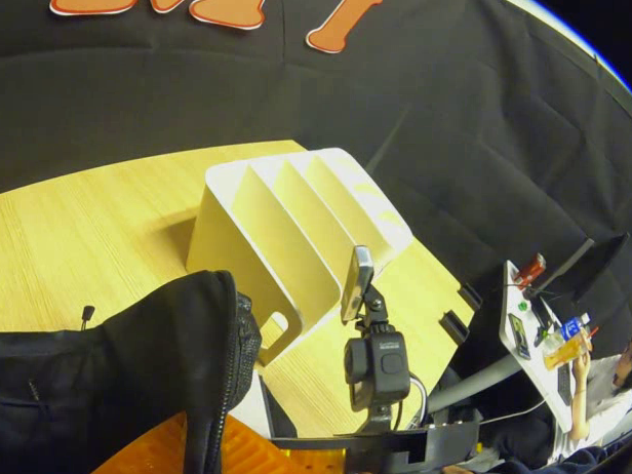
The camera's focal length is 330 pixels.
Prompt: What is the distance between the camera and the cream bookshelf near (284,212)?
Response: 438 millimetres or so.

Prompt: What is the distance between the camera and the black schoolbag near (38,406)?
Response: 195 millimetres or so.

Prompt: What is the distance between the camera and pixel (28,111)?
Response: 336 millimetres or so.

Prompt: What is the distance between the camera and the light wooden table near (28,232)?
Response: 387 millimetres or so.

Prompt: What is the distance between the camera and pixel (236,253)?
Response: 398 millimetres or so.

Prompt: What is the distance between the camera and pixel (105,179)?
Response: 555 millimetres or so.

